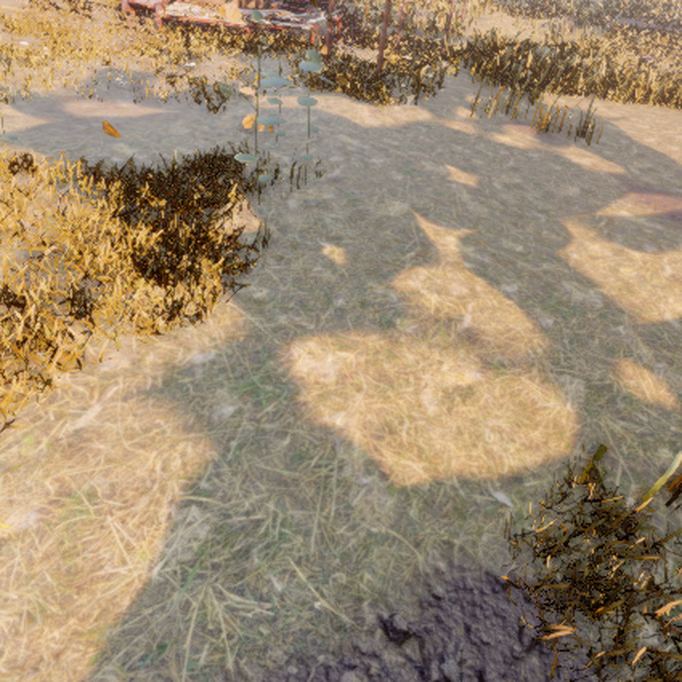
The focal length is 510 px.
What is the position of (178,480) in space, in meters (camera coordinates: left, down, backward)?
(1.54, 1.33, -5.44)

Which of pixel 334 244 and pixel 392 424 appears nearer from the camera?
pixel 392 424

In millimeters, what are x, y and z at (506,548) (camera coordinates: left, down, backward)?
(-1667, 2029, -5191)

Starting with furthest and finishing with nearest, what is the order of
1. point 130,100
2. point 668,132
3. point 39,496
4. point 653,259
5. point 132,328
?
point 668,132
point 130,100
point 653,259
point 132,328
point 39,496

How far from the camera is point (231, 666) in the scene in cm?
437

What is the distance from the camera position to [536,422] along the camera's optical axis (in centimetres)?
636

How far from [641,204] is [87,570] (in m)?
12.6

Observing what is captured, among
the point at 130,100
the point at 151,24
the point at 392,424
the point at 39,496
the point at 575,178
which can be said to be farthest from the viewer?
the point at 151,24

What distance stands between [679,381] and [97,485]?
7.54 m

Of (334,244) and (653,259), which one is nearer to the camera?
(334,244)

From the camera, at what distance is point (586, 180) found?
12.4m

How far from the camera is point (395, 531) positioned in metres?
5.22

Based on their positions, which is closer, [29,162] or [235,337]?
[235,337]

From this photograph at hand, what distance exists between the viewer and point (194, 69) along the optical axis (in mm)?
15440

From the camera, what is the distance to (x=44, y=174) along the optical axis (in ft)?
30.7

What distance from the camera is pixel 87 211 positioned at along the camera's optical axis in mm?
8550

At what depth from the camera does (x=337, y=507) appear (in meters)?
5.36

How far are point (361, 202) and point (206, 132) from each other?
15.1 ft

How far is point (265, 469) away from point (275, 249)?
4.02 m

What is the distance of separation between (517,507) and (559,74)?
1788 centimetres

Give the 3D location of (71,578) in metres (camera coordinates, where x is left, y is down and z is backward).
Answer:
(2.17, 1.91, -4.76)

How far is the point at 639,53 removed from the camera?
25148 mm

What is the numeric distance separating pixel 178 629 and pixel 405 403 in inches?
124
